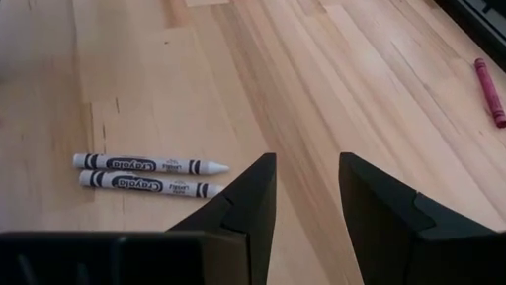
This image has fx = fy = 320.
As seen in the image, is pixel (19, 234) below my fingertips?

Yes.

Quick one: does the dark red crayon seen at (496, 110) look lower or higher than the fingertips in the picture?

The dark red crayon seen at (496, 110) is higher in the picture.

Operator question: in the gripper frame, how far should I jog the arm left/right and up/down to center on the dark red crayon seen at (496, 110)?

The alignment correction needed for the dark red crayon seen at (496, 110) in gripper coordinates is 18.5 centimetres to the right and 4.8 centimetres down.

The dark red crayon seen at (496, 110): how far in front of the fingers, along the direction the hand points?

17.6 centimetres ahead.

